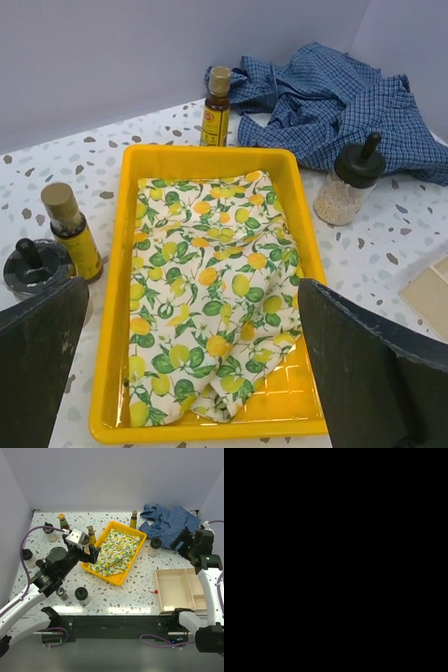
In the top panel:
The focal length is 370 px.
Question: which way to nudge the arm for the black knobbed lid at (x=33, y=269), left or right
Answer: left

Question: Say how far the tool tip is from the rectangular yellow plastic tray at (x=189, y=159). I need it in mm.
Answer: 403

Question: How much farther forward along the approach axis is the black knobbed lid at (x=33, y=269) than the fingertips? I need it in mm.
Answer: 116

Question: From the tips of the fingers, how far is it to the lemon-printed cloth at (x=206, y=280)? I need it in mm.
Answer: 266

